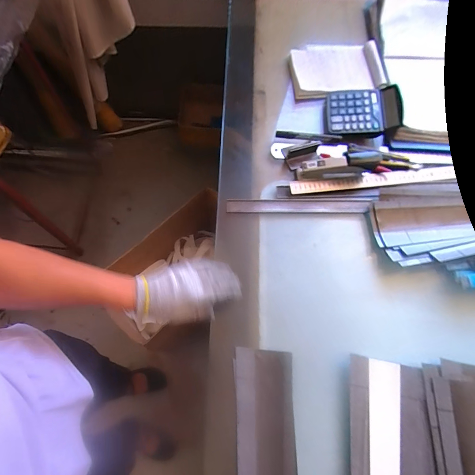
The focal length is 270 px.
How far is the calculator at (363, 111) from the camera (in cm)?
61.4
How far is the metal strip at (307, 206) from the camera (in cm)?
55.9
